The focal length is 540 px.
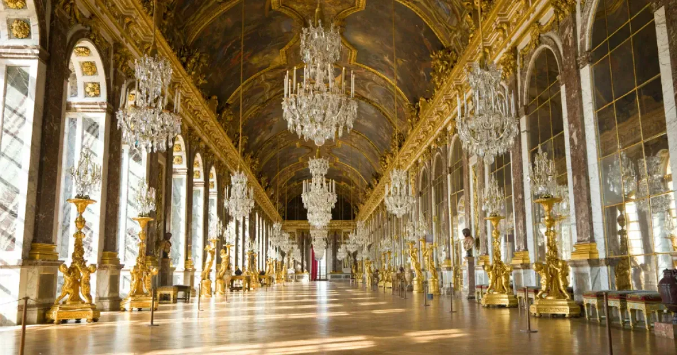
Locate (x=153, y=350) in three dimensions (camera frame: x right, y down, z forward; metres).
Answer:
(-1.85, 1.72, 5.34)

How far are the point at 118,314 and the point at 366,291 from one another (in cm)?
1441

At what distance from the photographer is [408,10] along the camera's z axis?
17.4 m

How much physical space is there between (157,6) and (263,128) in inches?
672

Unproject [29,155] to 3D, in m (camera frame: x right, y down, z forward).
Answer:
(-4.79, -0.35, 8.30)

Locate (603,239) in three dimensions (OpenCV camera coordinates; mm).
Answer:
(4297, 1009, 8680)

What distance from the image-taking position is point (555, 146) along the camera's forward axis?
10547 mm

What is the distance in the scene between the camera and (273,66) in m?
22.7

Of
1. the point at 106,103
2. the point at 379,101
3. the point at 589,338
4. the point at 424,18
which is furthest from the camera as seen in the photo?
the point at 379,101

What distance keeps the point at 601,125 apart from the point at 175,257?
1368 centimetres

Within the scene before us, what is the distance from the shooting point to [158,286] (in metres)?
14.6

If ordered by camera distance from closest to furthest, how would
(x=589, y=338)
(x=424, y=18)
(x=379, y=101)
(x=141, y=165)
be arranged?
(x=589, y=338) < (x=141, y=165) < (x=424, y=18) < (x=379, y=101)

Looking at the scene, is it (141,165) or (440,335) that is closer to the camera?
(440,335)

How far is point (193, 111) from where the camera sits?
18219 millimetres

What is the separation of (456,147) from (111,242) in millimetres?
11243

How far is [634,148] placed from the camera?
7859 millimetres

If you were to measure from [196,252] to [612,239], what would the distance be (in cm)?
1538

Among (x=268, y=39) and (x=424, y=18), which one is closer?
(x=424, y=18)

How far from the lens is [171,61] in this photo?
14539mm

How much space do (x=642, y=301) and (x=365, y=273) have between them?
31.5 metres

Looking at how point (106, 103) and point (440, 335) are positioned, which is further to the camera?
point (106, 103)

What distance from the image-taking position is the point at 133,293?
11289mm

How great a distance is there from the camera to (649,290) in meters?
7.54
